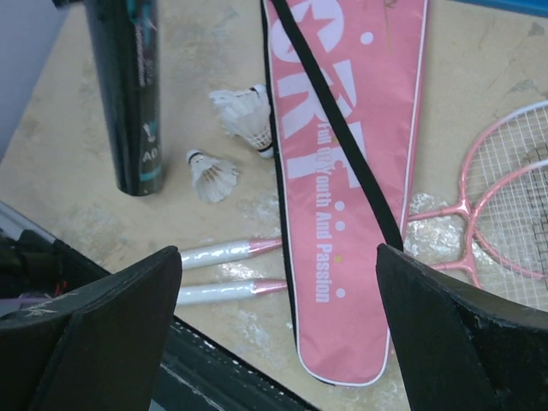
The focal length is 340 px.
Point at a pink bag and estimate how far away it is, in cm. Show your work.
Location: (364, 43)
Edges: (279, 192), (409, 192)
Size in the image = 409 − 279 = 130 px
Real size ≈ 15.8 cm
Depth = focal length × real size ÷ size in the image = 340 × 15.8 ÷ 130 = 41.3 cm
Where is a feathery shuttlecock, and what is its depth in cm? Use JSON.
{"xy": [253, 128], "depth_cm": 41.6}
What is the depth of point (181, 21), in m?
0.556
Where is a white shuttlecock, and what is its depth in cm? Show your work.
Location: (202, 164)
Edges: (201, 199), (215, 158)
Size in the image = √((215 − 201)² + (199 − 158)²) = 43 px
Real size ≈ 6.1 cm
Depth = focal length × real size ÷ size in the image = 340 × 6.1 ÷ 43 = 48.2 cm
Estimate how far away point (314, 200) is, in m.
0.415
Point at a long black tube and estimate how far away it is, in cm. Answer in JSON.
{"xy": [122, 25], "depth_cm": 31.0}
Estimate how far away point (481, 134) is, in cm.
39.0
